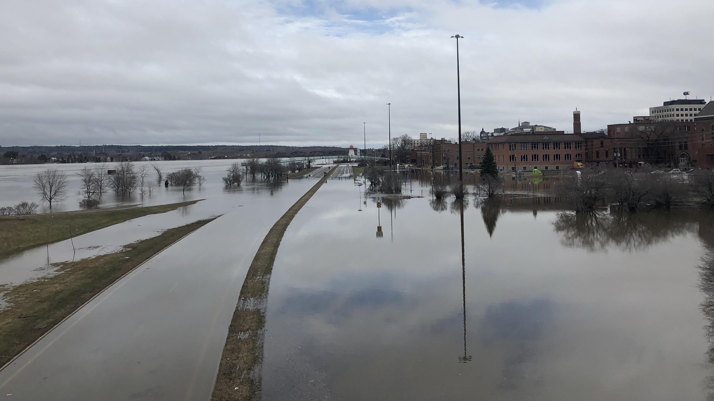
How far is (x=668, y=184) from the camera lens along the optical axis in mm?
40845

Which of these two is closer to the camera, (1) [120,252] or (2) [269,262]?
(2) [269,262]

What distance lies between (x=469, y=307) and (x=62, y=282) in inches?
605

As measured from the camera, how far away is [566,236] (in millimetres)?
27709

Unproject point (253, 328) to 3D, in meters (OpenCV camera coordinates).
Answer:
(-2.78, 3.45, 13.97)

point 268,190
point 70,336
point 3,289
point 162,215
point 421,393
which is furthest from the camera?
point 268,190

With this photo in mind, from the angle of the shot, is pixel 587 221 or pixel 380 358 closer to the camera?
pixel 380 358

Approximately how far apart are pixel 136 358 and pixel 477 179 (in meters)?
67.4

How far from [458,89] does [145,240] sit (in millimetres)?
27514

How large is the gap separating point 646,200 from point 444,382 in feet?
122

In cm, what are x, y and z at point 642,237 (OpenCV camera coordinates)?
(1508, 199, 2731)

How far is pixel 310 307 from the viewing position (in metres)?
15.8

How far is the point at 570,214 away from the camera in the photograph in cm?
3723

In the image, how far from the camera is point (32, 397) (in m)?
10.5

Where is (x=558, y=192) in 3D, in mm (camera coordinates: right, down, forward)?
(16821, -625, 43321)

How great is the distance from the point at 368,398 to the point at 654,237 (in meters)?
23.3

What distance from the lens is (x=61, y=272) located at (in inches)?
860

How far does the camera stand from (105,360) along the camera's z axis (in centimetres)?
1222

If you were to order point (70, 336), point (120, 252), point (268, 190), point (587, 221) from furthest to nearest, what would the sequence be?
point (268, 190)
point (587, 221)
point (120, 252)
point (70, 336)

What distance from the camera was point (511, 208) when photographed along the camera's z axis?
41.4 metres

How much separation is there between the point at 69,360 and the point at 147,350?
173 centimetres

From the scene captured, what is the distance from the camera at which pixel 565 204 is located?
42798 millimetres

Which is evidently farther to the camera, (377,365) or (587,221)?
(587,221)
